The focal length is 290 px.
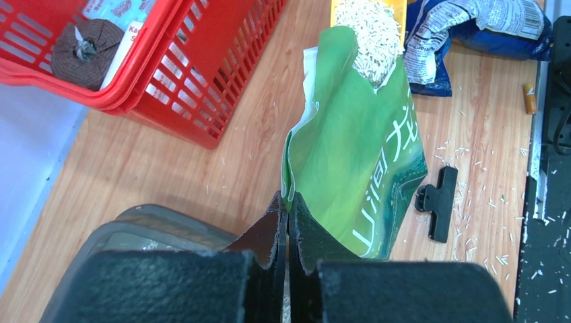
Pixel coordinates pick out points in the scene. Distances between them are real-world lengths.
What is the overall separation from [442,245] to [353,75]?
291 millimetres

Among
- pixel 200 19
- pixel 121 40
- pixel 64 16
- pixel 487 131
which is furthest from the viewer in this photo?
pixel 64 16

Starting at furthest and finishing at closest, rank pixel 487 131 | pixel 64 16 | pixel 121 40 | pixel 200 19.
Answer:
1. pixel 64 16
2. pixel 487 131
3. pixel 121 40
4. pixel 200 19

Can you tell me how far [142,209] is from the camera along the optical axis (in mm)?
379

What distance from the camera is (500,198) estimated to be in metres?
0.377

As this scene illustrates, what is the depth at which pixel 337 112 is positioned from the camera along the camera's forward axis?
0.173 m

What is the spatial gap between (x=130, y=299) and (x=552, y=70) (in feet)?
1.797

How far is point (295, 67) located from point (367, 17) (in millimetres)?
262

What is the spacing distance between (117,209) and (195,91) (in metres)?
0.256

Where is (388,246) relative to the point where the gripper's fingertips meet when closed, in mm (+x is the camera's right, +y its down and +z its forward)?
(88, 56, 108)

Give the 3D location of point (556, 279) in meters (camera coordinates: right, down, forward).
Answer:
(0.315, 0.137, 0.342)

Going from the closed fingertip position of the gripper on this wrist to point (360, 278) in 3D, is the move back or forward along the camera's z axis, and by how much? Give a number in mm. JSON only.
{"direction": "back", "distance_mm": 118}

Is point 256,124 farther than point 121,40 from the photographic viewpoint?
Yes

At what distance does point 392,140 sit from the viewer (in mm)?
221

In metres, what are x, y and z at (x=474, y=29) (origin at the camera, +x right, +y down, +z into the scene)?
(0.227, -0.167, 0.356)

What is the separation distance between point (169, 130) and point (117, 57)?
125 millimetres

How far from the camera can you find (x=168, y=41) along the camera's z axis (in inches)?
9.94

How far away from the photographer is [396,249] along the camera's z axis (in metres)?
0.380

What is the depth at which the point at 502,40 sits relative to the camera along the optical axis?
0.376 metres

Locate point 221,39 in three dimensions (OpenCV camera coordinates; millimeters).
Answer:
(-84, -152, 353)

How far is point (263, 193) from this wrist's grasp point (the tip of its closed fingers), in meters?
0.286

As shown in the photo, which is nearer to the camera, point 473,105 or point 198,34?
point 198,34

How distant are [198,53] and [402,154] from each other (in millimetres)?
238

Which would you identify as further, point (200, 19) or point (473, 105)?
point (473, 105)

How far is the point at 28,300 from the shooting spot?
44.6cm

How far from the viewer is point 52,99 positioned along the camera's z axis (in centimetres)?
49.6

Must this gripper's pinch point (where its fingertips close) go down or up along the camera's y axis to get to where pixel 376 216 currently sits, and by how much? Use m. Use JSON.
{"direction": "down", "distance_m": 0.025}
